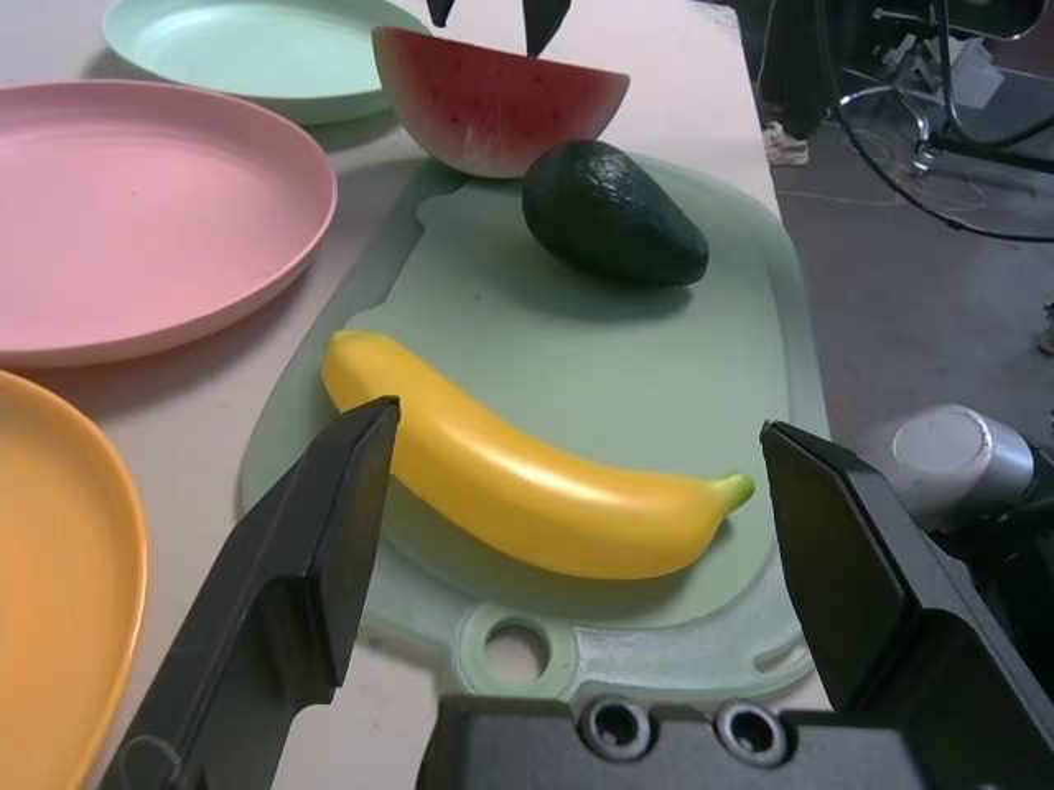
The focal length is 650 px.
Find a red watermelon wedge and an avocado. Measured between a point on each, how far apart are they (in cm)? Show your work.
Red watermelon wedge: at (485, 111), depth ≈ 31.3 cm
Avocado: at (598, 213), depth ≈ 28.6 cm
Difference in the image plane ≈ 7.7 cm
Depth difference = 31.3 - 28.6 = 2.7 cm
Total distance = √(difference in the image plane² + depth difference²) = √(7.7² + 2.7²) = 8.2 cm
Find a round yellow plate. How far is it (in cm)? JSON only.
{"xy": [71, 514], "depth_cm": 18.3}
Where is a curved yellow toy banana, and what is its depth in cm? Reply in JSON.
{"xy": [565, 514], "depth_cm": 18.7}
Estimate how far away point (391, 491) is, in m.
0.212
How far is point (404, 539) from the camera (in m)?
0.204
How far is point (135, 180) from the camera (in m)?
0.305
